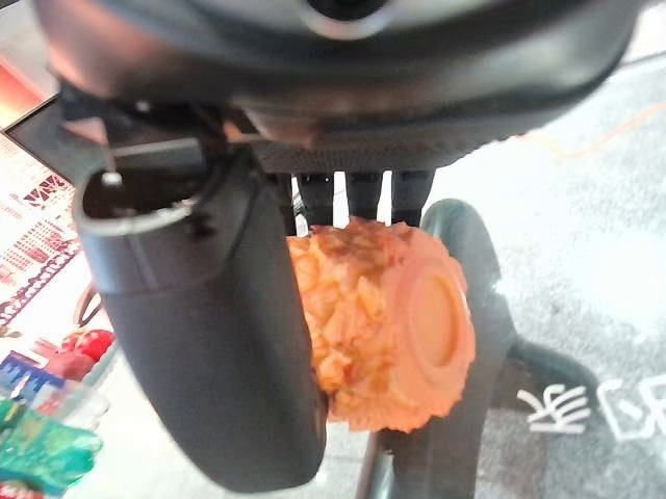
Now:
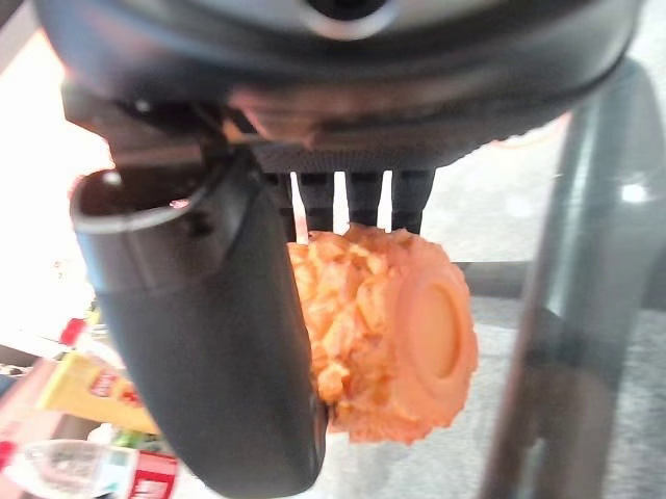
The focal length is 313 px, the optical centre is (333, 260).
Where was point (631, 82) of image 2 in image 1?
[466, 225]
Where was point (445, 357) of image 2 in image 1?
moved
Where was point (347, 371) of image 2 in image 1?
moved
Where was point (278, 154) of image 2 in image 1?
on the gripper
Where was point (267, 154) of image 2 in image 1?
on the gripper
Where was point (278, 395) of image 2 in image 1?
on the gripper
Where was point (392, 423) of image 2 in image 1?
moved
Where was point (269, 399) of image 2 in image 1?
on the gripper
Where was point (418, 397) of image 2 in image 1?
moved
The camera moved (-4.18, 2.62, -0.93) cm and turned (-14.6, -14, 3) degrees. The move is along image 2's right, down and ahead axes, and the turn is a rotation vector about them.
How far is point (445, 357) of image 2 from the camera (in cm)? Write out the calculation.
In image 1: it moved, so can't triangulate
Depth ≈ 10.0 cm
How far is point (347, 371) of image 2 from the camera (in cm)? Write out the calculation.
In image 1: it moved, so can't triangulate
Depth ≈ 8.5 cm
